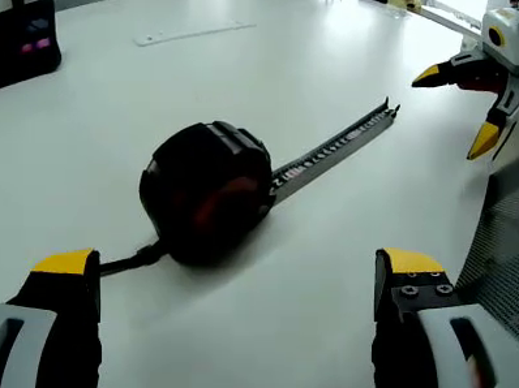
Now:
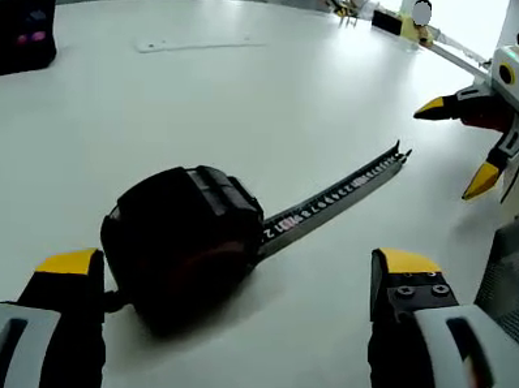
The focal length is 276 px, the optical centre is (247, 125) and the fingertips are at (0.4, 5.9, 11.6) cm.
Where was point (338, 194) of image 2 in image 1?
[335, 146]
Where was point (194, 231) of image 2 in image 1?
[216, 170]
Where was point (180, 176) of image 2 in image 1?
[200, 129]
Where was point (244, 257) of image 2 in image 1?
[258, 197]
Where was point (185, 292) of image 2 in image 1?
[212, 230]
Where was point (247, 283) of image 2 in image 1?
[261, 227]
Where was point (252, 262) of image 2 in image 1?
[265, 204]
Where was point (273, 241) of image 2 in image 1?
[281, 188]
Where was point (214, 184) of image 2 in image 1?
[228, 132]
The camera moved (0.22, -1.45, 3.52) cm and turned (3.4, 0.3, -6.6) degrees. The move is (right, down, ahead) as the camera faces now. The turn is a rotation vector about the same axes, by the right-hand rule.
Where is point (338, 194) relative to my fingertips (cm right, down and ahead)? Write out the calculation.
In image 1: (335, 146)
Lens distortion: too large to triangulate
Depth by eye ≈ 24.2 cm
Right of the camera ≈ 8.5 cm
Down from the camera ≈ 6.4 cm
Offset = (right, down, depth) - fingertips = (8.5, 6.4, 24.2) - (0.4, 5.9, 11.6) = (8.1, 0.5, 12.6) cm
Would closing now pinch that exact spot? no
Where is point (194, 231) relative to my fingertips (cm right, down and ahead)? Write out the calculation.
In image 1: (216, 170)
Lens distortion: too large to triangulate
Depth by eye ≈ 10.5 cm
Right of the camera ≈ -2.2 cm
Down from the camera ≈ 4.3 cm
Offset = (right, down, depth) - fingertips = (-2.2, 4.3, 10.5) - (0.4, 5.9, 11.6) = (-2.6, -1.6, -1.1) cm
Would closing now pinch that exact spot? maybe
